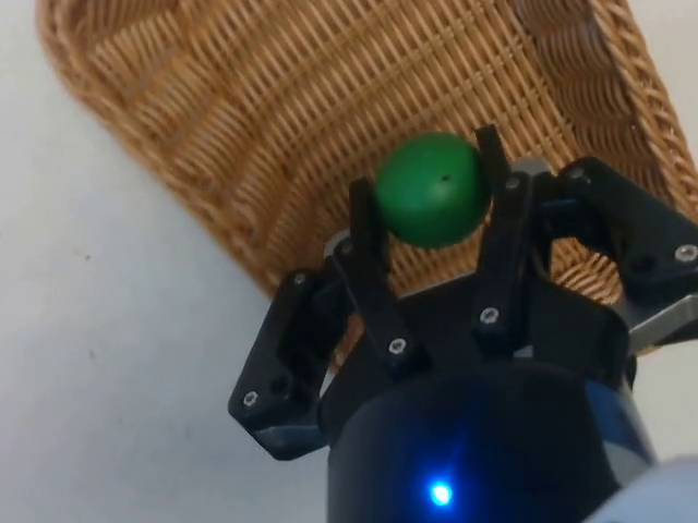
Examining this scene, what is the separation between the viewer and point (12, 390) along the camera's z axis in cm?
40.2

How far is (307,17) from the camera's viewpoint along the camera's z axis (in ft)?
0.945

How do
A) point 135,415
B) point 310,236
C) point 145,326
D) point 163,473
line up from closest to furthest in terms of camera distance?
1. point 310,236
2. point 145,326
3. point 135,415
4. point 163,473

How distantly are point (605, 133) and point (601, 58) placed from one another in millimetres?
44

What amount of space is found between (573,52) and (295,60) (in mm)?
119

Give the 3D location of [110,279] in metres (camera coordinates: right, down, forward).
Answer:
(-0.132, 0.003, 0.365)

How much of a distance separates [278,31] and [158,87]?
2.27 inches

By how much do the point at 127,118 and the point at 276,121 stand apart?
2.88 inches

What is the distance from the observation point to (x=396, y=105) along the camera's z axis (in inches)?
12.20

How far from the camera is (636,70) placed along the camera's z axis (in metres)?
0.265

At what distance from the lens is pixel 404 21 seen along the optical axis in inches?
11.48

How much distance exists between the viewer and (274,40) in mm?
291

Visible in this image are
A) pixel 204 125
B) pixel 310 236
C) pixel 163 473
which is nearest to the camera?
pixel 204 125

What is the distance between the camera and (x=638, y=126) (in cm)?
27.9

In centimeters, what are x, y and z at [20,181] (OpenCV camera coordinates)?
(-16.3, -4.5, 33.0)

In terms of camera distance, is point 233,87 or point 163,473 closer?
point 233,87

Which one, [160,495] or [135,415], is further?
[160,495]

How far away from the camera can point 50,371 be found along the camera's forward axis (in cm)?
39.6

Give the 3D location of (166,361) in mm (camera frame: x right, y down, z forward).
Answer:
(-111, 53, 399)

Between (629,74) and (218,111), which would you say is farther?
(218,111)

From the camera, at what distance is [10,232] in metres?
0.345

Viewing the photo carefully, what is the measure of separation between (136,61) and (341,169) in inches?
4.12

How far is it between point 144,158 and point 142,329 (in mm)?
147
